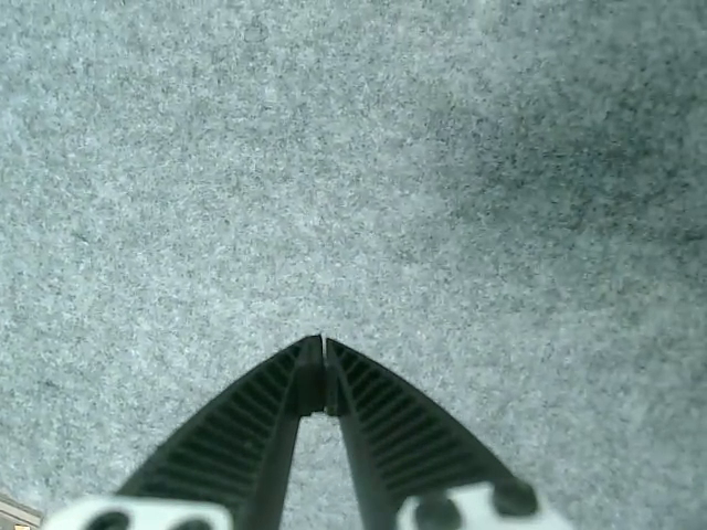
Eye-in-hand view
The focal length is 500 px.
the point at [663, 192]/the point at [50, 343] farther from lens: The point at [50, 343].
the point at [211, 114] distance to camera: 8.6 in.
the point at [445, 454] vs the point at [460, 391] farther: The point at [460, 391].
d(the point at [663, 192], the point at [445, 454]): 6.5 in.
range the point at [211, 114] to the point at [276, 336]: 4.1 in.
the point at [276, 336] or the point at [400, 455] in front: The point at [400, 455].
